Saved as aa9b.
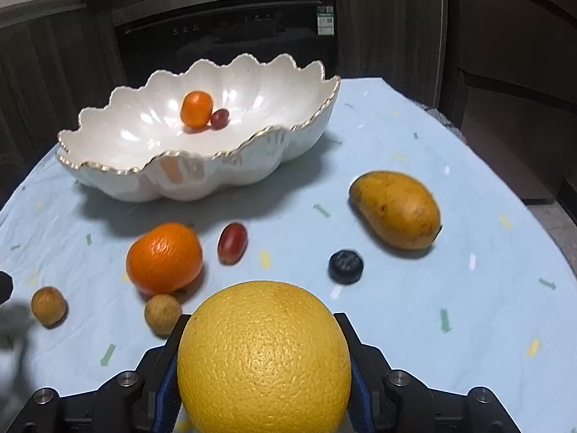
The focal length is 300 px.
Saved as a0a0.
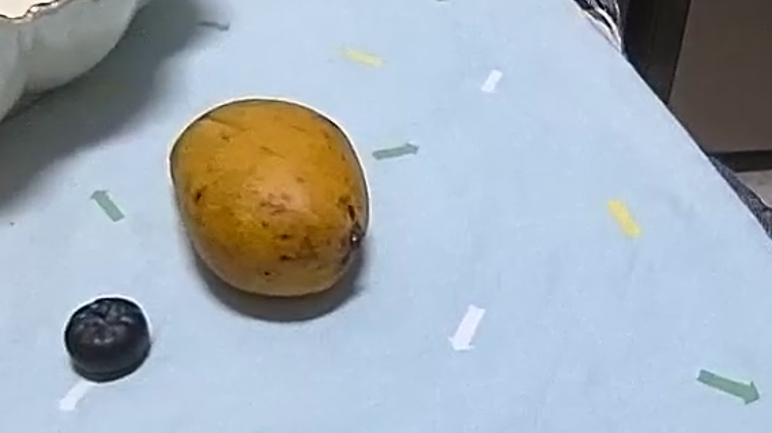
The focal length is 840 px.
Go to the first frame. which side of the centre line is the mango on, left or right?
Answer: right
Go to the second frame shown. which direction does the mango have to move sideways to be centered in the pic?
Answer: right
